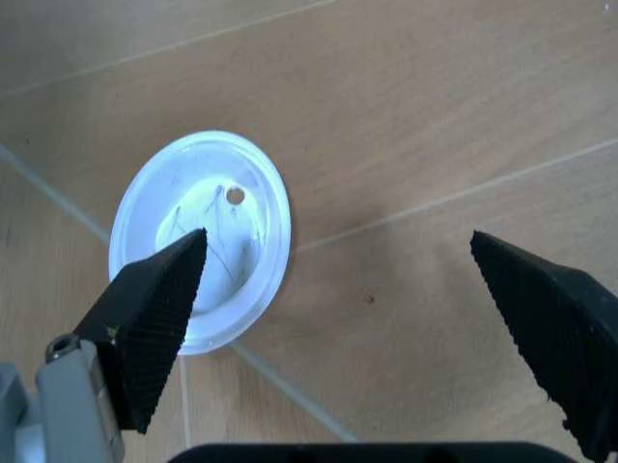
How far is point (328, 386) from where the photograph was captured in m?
0.146

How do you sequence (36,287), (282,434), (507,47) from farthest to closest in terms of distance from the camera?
(507,47) > (36,287) > (282,434)

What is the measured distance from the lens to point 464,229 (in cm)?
16.6

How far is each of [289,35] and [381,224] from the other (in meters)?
0.122

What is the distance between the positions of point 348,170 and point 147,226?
11.3cm

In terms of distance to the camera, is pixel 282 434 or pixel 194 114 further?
pixel 194 114

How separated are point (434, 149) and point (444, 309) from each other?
0.236ft

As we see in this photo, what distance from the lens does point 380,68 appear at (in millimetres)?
202

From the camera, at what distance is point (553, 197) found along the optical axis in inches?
6.67

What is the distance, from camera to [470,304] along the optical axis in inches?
6.07

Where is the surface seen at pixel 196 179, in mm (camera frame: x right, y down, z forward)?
(-60, -21, 168)

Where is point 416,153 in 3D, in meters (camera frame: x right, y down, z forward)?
(0.065, -0.035, 0.182)

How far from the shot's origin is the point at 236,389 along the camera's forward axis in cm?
14.7

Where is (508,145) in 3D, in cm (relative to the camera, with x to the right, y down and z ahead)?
(11.9, -3.8, 18.1)

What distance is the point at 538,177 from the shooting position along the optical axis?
0.569 ft

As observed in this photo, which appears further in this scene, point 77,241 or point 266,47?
point 266,47

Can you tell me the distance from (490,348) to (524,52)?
0.151 meters

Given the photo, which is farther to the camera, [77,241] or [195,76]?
[195,76]

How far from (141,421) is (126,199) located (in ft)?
0.369

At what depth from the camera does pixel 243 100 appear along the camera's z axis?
0.199 m

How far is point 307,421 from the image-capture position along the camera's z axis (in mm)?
142

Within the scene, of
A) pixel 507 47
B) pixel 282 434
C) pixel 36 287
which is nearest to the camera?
pixel 282 434

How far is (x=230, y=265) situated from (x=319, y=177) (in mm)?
63
